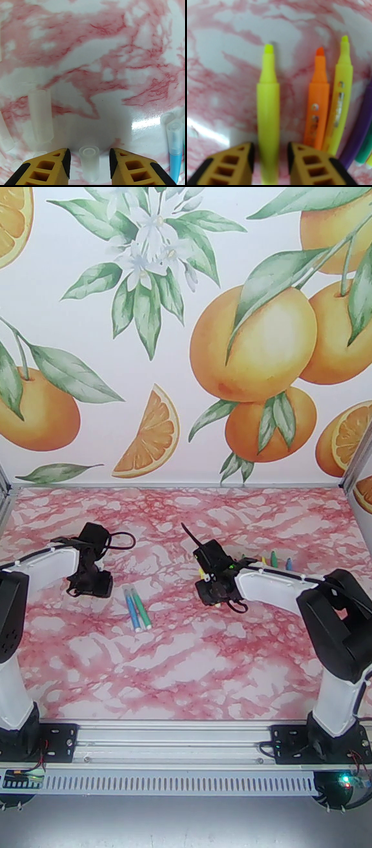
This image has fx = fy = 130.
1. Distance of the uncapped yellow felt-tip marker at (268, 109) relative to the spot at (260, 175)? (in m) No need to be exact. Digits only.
0.07
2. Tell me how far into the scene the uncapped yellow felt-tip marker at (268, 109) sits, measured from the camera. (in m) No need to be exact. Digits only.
0.08
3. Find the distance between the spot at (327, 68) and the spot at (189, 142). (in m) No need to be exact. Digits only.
0.14
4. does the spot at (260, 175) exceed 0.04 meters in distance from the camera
yep
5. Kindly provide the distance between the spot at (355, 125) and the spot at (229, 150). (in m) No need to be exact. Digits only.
0.11
